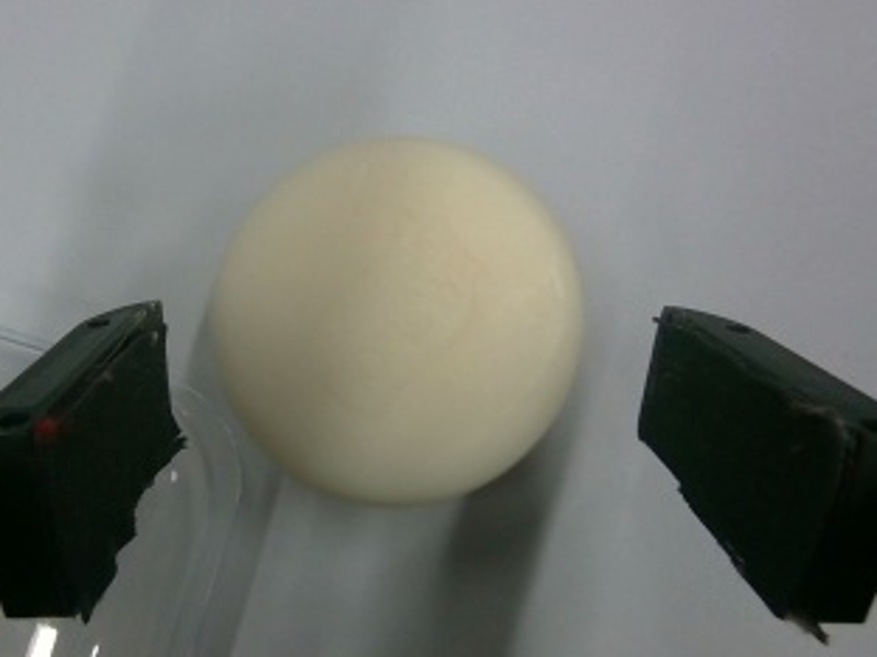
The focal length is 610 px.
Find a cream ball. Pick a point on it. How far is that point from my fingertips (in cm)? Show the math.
Where the fingertips would meet: at (403, 360), depth ~ 11.4 cm
Cream ball: at (397, 318), depth ~ 10.0 cm
Ahead = object depth - fingertip depth = 10.0 - 11.4 = -1.4 cm
Right of the fingertips ~ -0.2 cm
Down from the fingertips ~ -0.8 cm
Total distance = sqrt(ahead**2 + right**2 + down**2) = sqrt((-1.4)**2 + (-0.2)**2 + (-0.8)**2) = 1.6 cm
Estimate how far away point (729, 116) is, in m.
0.138
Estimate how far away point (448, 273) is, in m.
0.100
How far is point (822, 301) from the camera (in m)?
0.132
